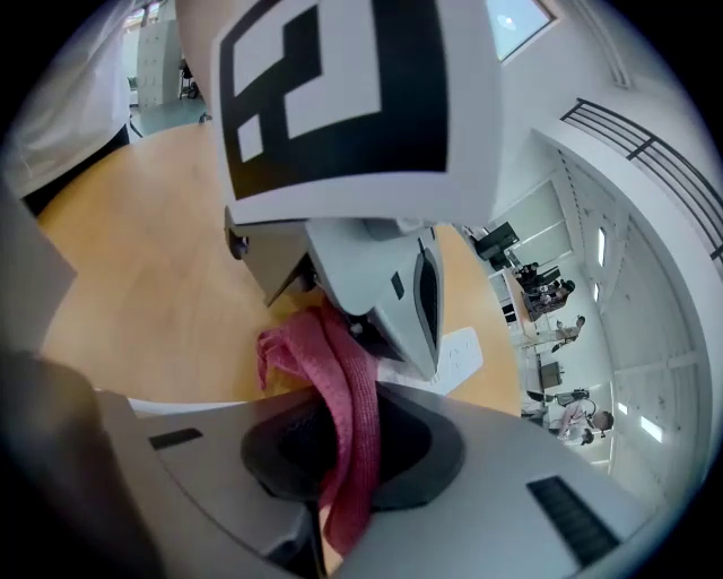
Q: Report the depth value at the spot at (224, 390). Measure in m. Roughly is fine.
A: 0.09 metres.
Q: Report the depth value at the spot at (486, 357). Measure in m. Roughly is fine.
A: 0.25 metres.
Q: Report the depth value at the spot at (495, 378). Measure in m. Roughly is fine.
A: 0.25 metres.
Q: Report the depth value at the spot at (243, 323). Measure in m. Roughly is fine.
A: 0.11 metres.
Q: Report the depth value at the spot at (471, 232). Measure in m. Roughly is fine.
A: 3.52 metres.
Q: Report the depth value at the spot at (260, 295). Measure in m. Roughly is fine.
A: 0.12 metres.
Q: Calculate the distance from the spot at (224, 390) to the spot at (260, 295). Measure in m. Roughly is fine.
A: 0.07 metres.
